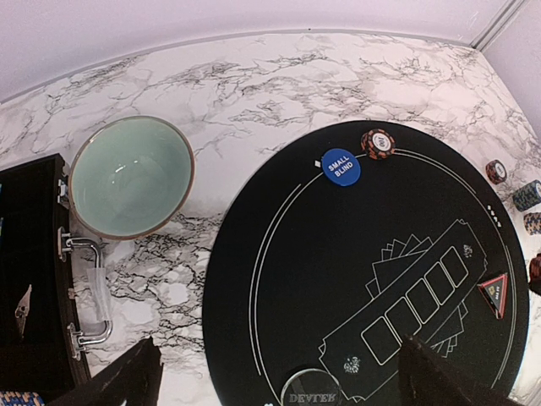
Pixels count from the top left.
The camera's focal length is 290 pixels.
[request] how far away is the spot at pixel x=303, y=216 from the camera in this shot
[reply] Around 30.1 cm
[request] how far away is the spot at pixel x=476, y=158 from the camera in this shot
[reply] Around 39.3 cm
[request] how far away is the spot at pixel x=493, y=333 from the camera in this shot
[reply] Around 29.0 cm
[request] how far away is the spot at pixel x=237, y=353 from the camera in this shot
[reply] Around 24.4 cm
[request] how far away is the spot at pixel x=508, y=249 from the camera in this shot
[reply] Around 34.1 cm
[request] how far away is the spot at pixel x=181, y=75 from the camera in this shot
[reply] Around 34.4 cm
